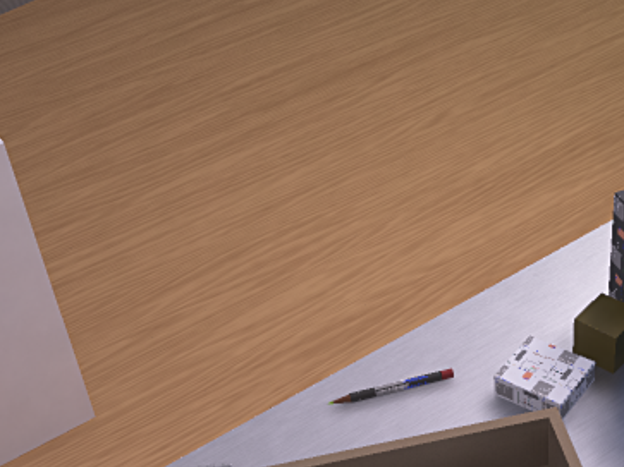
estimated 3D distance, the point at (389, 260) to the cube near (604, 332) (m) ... 1.4
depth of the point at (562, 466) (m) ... 1.2
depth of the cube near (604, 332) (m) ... 1.3
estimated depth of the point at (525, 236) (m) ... 2.8
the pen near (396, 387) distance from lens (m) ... 1.4
